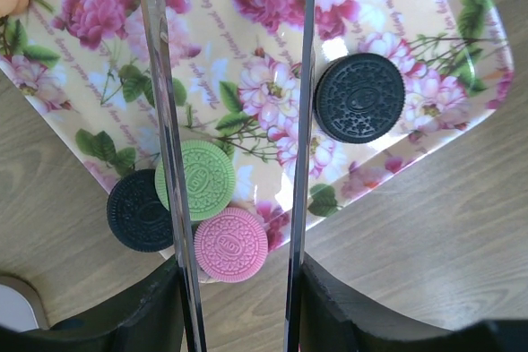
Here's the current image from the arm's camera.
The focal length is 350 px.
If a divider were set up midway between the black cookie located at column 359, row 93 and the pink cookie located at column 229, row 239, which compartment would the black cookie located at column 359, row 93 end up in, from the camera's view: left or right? right
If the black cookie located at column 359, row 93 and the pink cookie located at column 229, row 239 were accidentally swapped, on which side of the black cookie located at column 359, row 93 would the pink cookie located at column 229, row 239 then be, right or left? right
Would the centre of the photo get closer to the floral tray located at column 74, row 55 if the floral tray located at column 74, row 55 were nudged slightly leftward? no
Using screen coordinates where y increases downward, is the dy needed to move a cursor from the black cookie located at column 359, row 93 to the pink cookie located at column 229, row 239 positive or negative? positive
